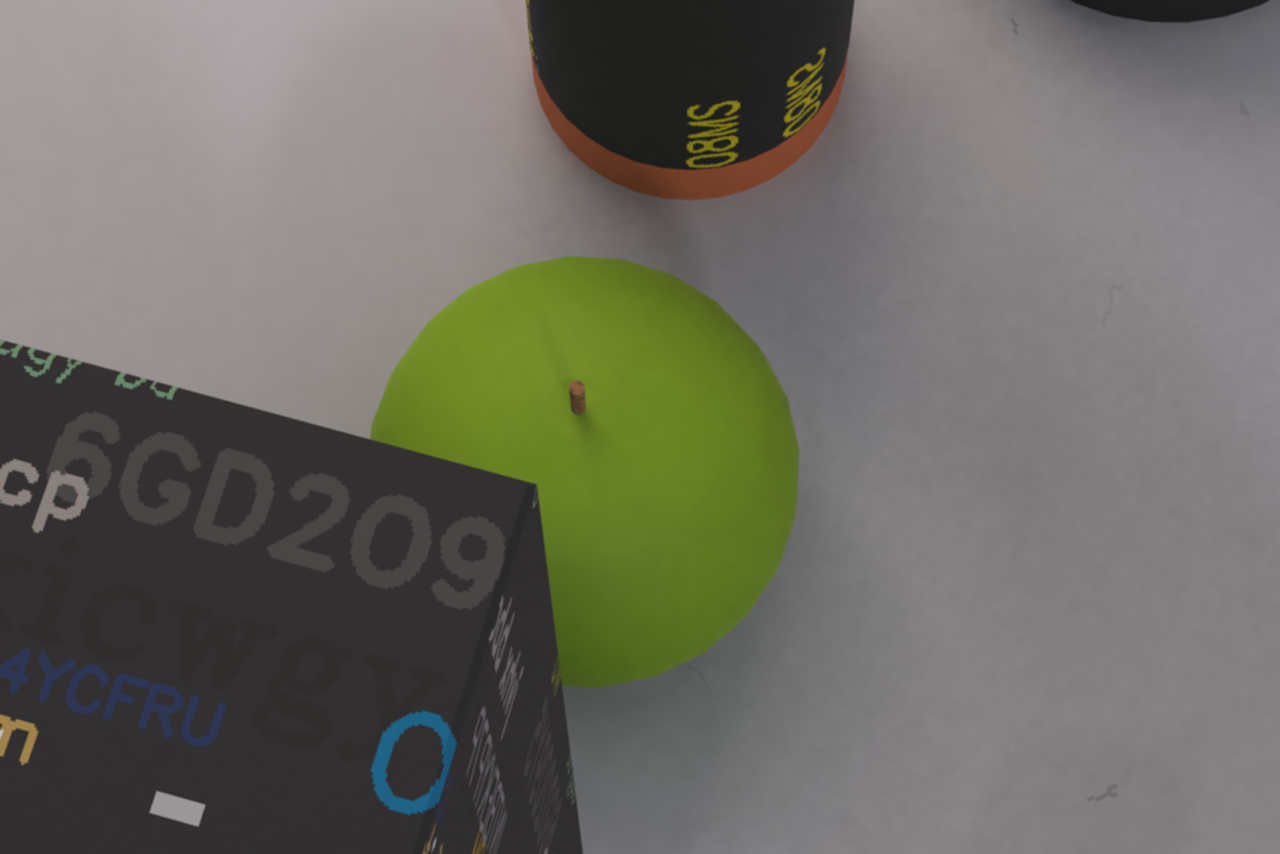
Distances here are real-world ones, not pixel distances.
* **dist point (302, 802) to point (525, 26):** 37 cm
* **point (1035, 53) / point (90, 717) distance:** 38 cm
* **lens-to-point (545, 496) distance:** 55 cm
* **point (897, 485) depth from viewpoint:** 62 cm
* **point (525, 26) distance from viewpoint:** 65 cm
* **direct distance point (545, 496)–point (606, 215):** 10 cm
* **sensor-to-point (1035, 53) distance:** 65 cm
* **estimated depth of point (90, 717):** 30 cm
